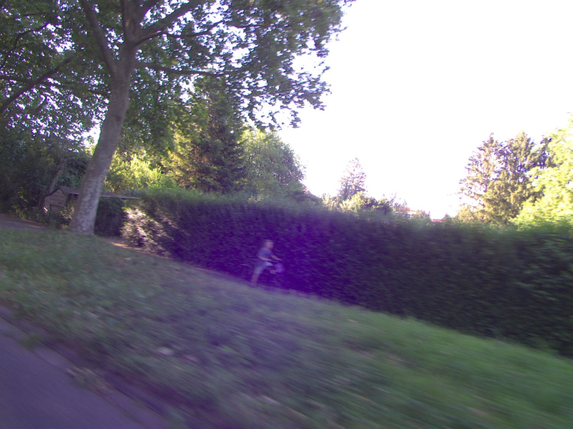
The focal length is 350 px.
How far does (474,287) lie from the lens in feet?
28.2

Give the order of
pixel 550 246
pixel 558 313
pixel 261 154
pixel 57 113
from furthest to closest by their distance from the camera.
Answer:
pixel 261 154, pixel 57 113, pixel 550 246, pixel 558 313

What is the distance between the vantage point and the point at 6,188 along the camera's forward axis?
28.1 meters

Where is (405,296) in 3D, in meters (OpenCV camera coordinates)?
(3.29, 2.19, 9.55)

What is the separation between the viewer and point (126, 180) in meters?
45.6

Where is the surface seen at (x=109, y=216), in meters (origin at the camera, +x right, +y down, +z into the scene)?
(-9.83, 0.13, 20.39)

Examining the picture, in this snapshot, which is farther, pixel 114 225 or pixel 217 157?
pixel 217 157

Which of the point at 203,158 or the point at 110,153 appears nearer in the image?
the point at 110,153

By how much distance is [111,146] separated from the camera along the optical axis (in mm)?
11600

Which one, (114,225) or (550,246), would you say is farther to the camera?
(114,225)

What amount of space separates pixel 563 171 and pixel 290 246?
30.9m

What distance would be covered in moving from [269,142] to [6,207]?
75.9 feet

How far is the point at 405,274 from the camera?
9.56m

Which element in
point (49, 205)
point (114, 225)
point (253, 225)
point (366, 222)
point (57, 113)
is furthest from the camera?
point (57, 113)

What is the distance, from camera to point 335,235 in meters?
10.9

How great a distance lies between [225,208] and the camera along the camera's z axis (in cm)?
1416

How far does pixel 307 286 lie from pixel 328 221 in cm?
219

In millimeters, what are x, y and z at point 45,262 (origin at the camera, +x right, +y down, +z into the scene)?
(-4375, 844, 6701)

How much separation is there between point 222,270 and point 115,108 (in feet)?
20.9

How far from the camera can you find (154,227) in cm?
1623

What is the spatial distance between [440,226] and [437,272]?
143 cm

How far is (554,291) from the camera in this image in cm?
766

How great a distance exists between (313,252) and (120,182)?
37.5 metres
